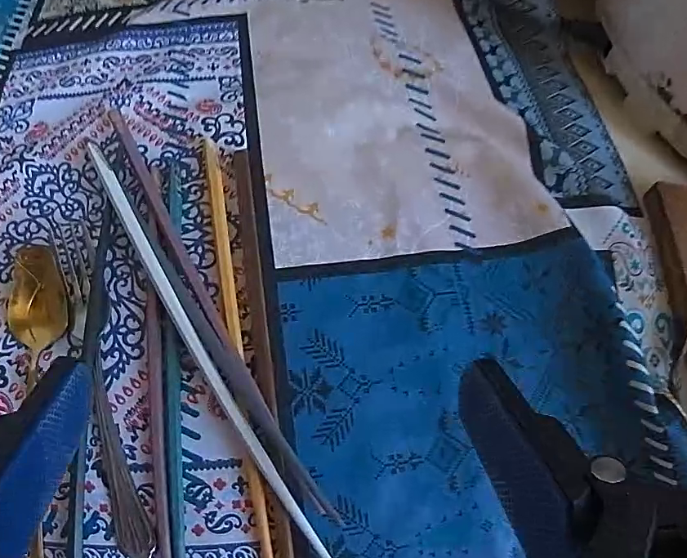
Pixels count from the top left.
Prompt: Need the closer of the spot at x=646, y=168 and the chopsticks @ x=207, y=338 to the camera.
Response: The chopsticks @ x=207, y=338.

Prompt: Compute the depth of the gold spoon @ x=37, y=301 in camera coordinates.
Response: 7.8 inches.

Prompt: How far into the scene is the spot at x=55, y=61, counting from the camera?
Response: 10.9 inches.

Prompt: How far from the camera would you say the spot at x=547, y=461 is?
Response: 3.1 inches.

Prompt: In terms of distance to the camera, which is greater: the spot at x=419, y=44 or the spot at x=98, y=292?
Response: The spot at x=419, y=44.

